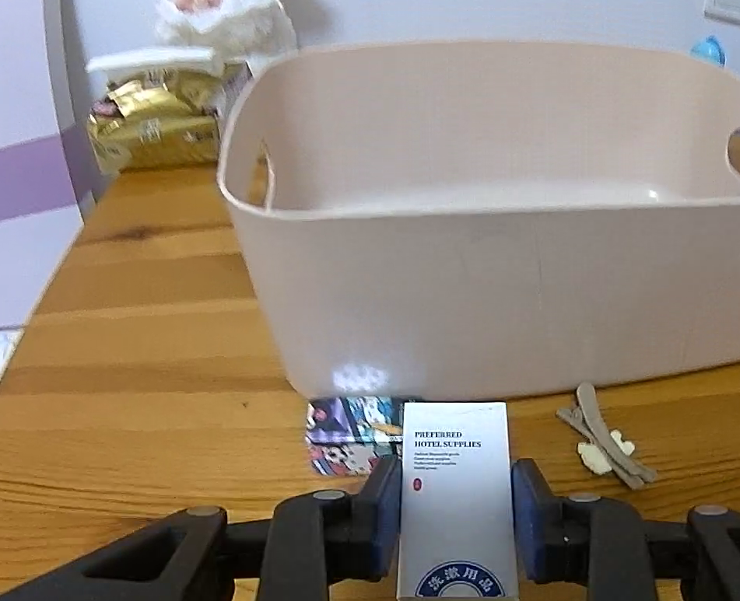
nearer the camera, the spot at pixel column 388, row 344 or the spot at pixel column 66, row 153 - The spot at pixel column 388, row 344.
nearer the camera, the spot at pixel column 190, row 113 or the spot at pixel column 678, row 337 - The spot at pixel column 678, row 337.
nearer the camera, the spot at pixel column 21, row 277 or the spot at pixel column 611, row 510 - The spot at pixel column 611, row 510.
